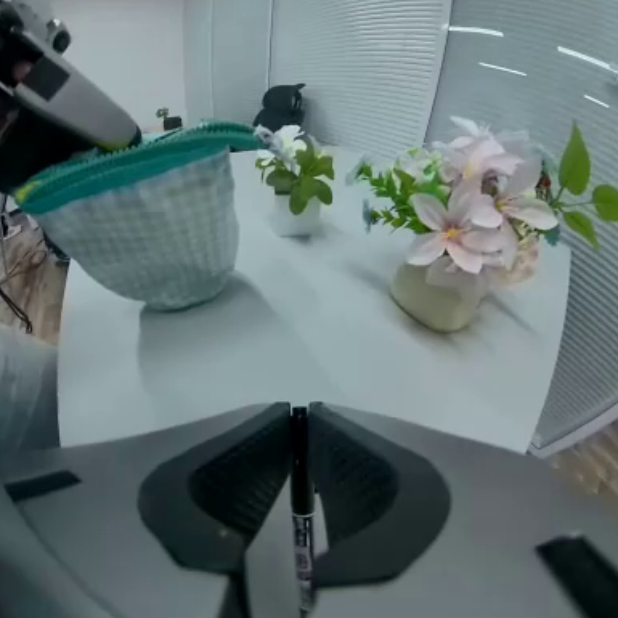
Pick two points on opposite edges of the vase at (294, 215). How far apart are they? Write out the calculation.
Actual span ≈ 6.9 cm
Edges: (272, 215), (320, 215)
Span in the image = 320 - 272 = 48 px
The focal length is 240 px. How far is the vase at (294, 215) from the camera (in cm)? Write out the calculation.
Depth = focal length * actual span / span in the image = 240 * 6.9 / 48 = 34.5 cm
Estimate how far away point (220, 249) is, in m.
0.20
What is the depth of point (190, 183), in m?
0.13
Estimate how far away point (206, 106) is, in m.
2.11
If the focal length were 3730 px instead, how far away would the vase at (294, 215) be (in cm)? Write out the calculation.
Depth = focal length * actual span / span in the image = 3730 * 6.9 / 48 = 536.2 cm
